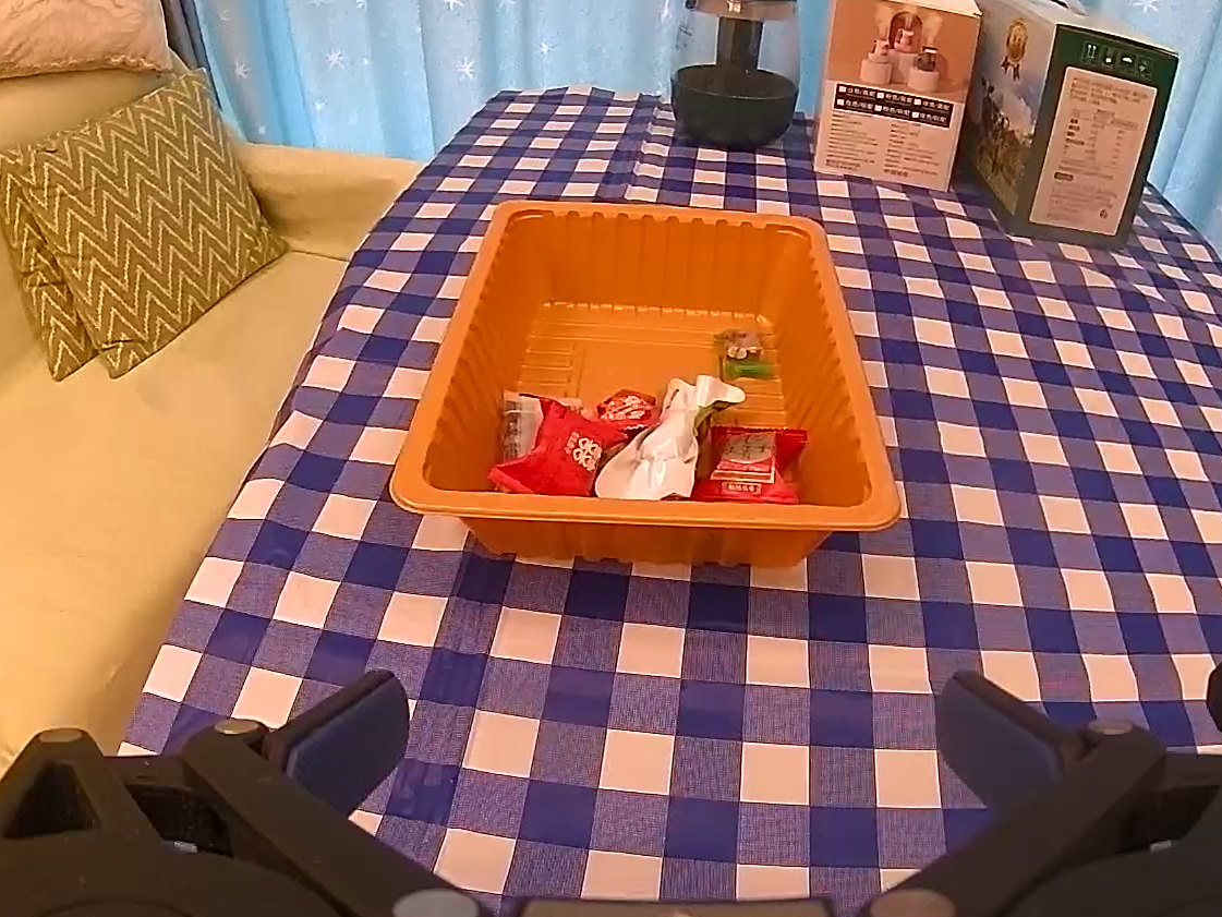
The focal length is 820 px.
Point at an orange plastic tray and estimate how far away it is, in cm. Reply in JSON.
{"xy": [578, 300], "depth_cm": 53.7}
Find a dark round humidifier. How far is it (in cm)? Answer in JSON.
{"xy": [736, 63], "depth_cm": 71.5}
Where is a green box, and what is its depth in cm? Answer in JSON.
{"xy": [1068, 93], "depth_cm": 56.7}
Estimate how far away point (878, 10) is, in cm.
61.7
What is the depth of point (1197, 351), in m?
0.56
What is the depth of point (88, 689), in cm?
67.2
